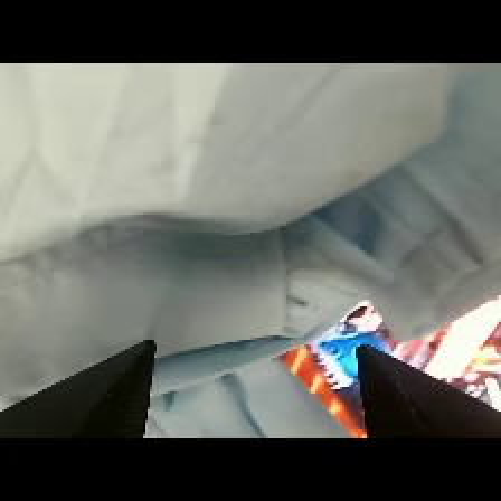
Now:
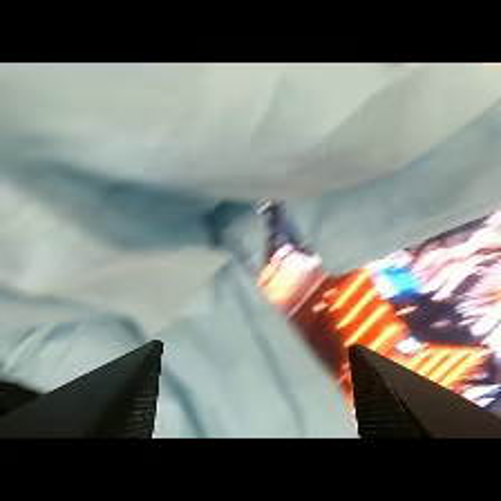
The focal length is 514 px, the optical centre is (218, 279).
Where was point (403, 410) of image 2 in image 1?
on the gripper
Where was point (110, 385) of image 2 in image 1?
on the gripper
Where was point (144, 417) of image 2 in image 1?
on the gripper
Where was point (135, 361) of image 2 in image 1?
on the gripper
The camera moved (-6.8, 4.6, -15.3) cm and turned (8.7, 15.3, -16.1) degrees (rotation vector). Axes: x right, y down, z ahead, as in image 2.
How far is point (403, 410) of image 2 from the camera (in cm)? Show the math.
In image 1: it moves with the camera, so can't triangulate
Estimated depth ≈ 12.7 cm
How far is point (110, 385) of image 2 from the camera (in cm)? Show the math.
In image 1: it moves with the camera, so can't triangulate
Estimated depth ≈ 12.7 cm
